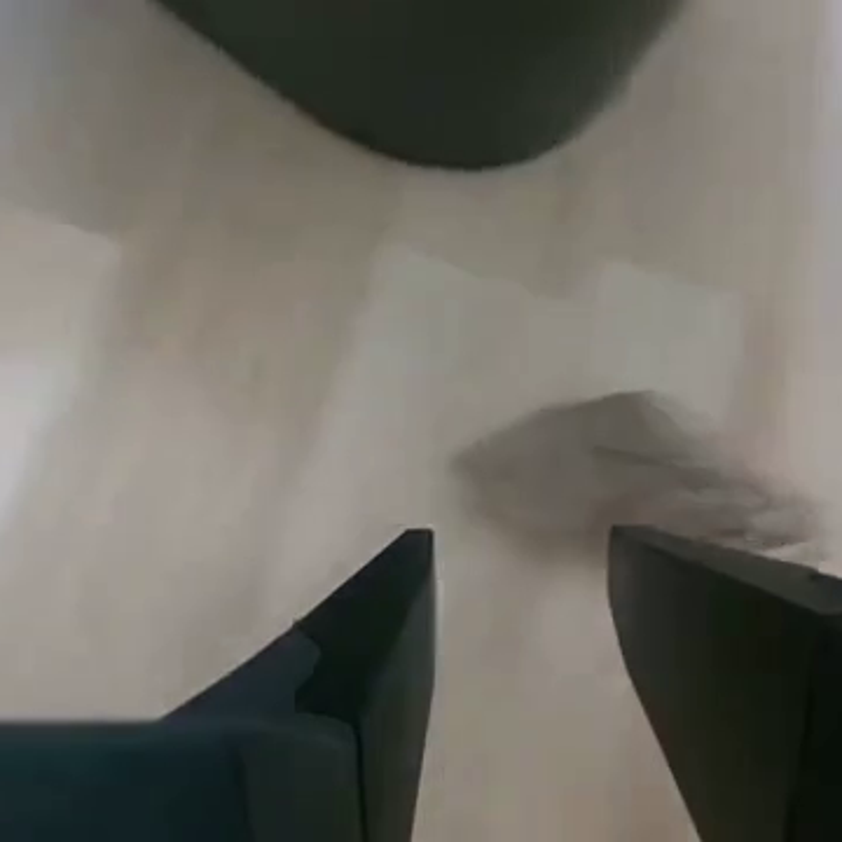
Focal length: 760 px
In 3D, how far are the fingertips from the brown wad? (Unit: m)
~0.040 meters.
